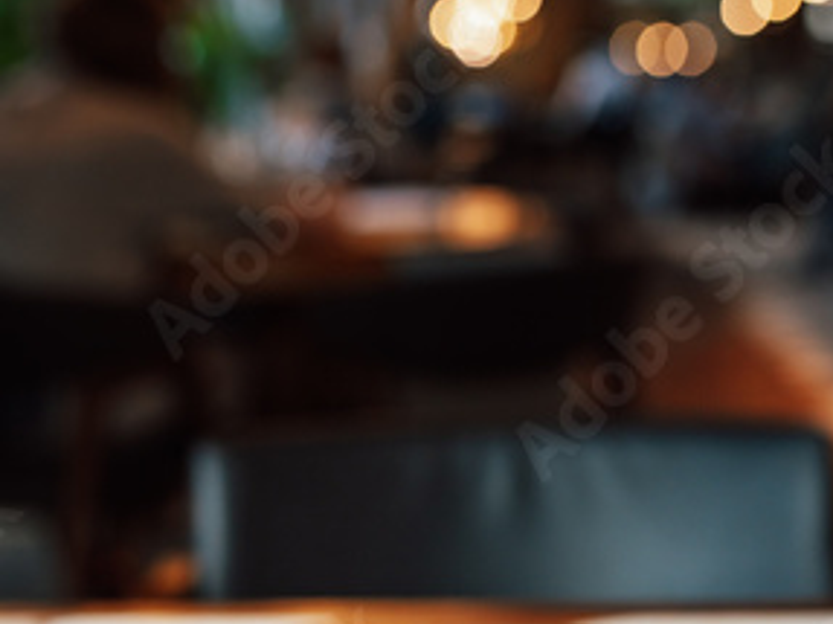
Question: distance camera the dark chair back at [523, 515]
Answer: Around 1159 millimeters.

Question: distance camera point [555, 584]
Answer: Around 1153 millimeters.

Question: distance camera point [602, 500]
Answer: Around 1152 millimeters.

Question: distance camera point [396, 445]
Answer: Around 1156 millimeters.

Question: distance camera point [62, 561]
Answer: Around 1614 millimeters.

